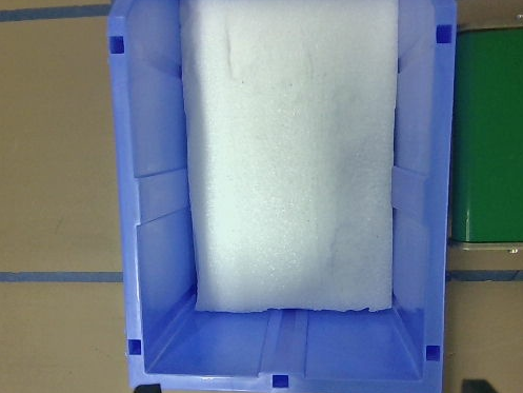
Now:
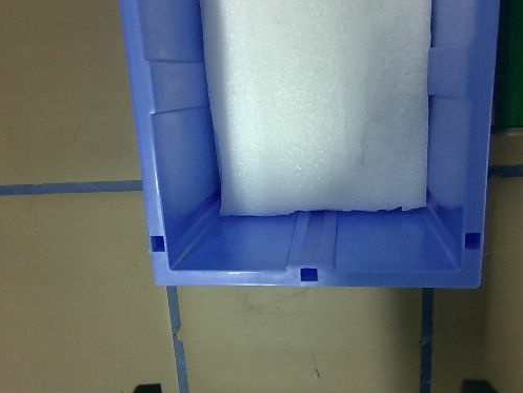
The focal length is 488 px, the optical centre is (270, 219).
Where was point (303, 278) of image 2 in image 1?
[275, 385]
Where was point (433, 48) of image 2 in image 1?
[395, 167]
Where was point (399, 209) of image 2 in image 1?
[366, 309]
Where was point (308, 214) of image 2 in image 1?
[281, 312]
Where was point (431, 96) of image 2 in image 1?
[395, 208]
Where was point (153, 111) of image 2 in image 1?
[138, 222]
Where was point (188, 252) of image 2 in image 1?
[164, 353]
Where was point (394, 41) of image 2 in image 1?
[361, 158]
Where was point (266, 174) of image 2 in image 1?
[241, 273]
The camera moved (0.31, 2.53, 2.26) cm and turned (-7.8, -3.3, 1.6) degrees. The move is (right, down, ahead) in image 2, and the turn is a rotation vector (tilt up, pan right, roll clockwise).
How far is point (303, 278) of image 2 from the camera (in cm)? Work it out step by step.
Match in image 1: (275, 385)
Lens distortion: small
Without the rotation = (275, 385) rotated by (7.8, 3.3, -1.6) degrees = (306, 313)
Parallax in y = 313 − 278 = 35 px
Pixels from centre = 313 − 219 = 94 px
Depth = (focal length × move down − pixels from centre × move ahead) ÷ parallax = (488 × 2.53 − 94 × 2.26) ÷ 35 = (1234.64 − 212.44) ÷ 35 = 1022.2 ÷ 35 = 29.2 cm
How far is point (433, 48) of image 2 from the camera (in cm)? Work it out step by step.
Match in image 1: (395, 167)
Lens distortion: small
Without the rotation = (395, 167) rotated by (7.8, 3.3, -1.6) degrees = (427, 93)
Parallax in y = 93 − 48 = 45 px
Pixels from centre = 93 − 219 = -126 px
Depth = (focal length × move down − pixels from centre × move ahead) ÷ parallax = (488 × 2.53 − (-126) × 2.26) ÷ 45 = (1234.64 − (-284.76)) ÷ 45 = 1519.4 ÷ 45 = 33.8 cm
